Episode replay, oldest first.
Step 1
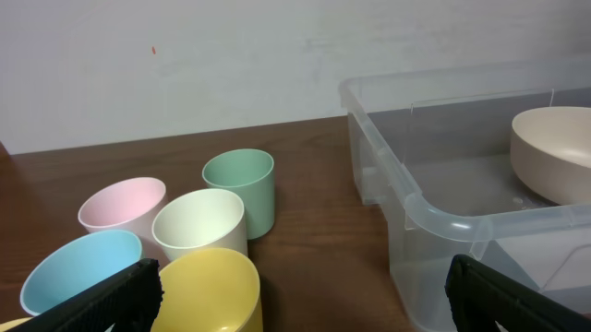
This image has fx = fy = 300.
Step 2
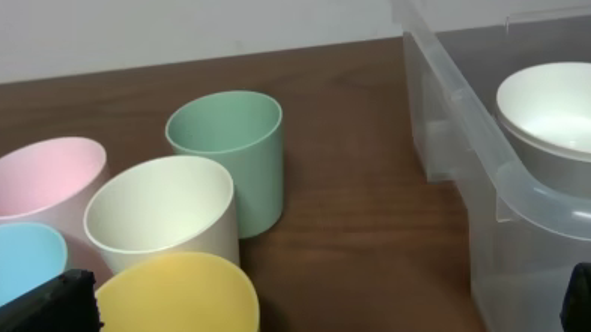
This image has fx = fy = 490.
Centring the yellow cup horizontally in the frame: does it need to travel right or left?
right
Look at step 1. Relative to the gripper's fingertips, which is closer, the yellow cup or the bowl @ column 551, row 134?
the yellow cup
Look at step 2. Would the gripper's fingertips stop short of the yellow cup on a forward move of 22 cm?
no
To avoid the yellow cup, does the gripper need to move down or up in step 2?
up
